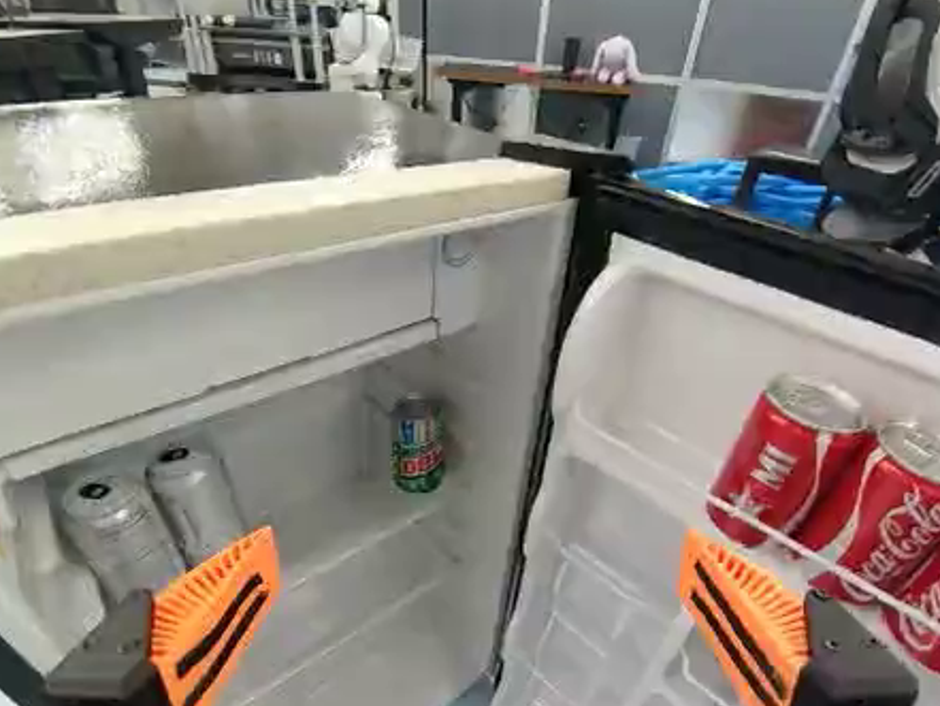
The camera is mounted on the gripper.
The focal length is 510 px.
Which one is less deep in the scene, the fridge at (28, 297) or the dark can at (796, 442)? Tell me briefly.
the fridge
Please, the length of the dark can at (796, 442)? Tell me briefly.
Roughly 0.090 m.
